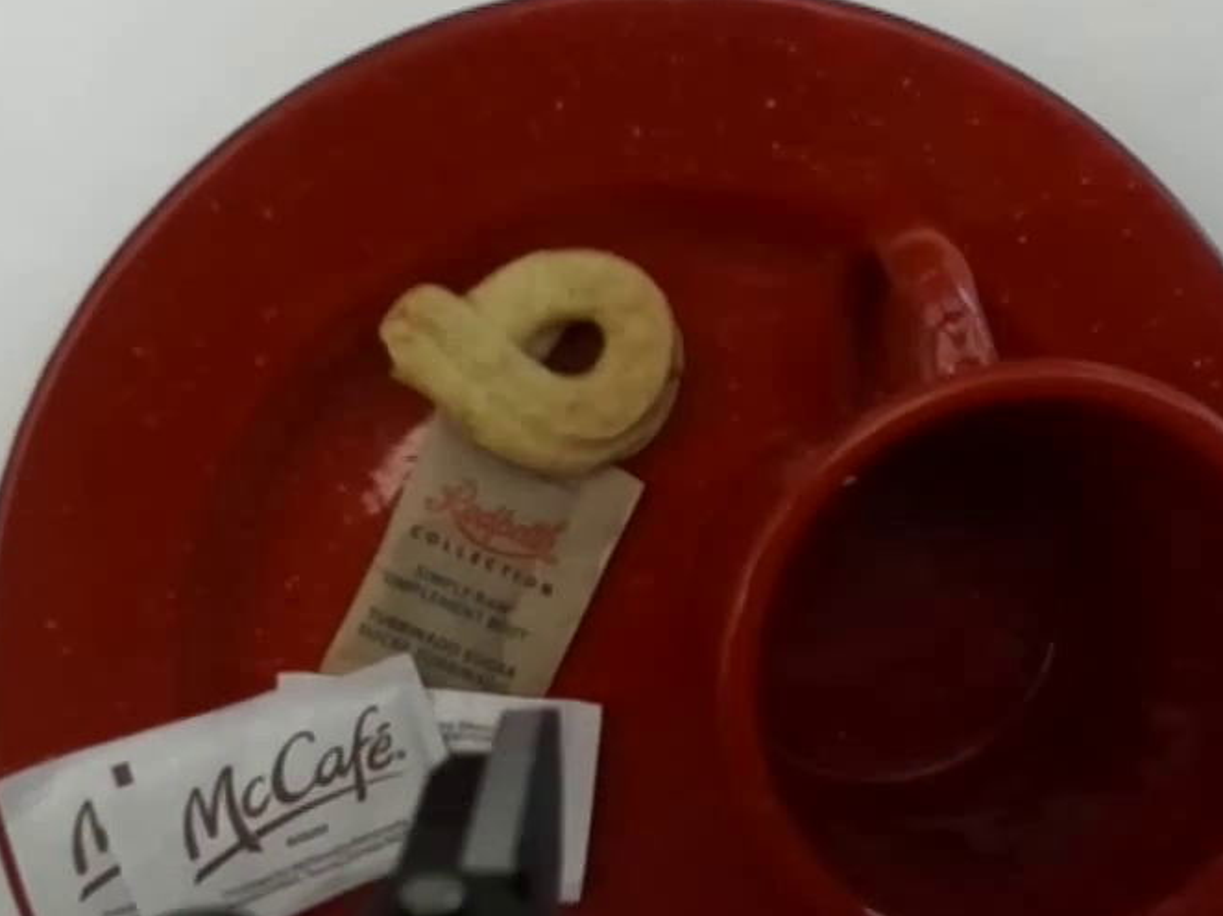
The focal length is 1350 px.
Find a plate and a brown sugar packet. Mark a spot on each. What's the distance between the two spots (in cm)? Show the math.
Plate: at (714, 130), depth ≈ 24.4 cm
Brown sugar packet: at (499, 542), depth ≈ 25.8 cm
Gap in the image plane ≈ 8.4 cm
Depth gap = 25.8 − 24.4 = 1.4 cm
Distance = √(gap in the image plane² + depth gap²) = √(8.4² + 1.4²) = 8.5 cm
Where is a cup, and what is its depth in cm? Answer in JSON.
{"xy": [1033, 643], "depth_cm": 27.4}
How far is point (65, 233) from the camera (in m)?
0.251
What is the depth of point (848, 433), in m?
0.192
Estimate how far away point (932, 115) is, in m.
0.244
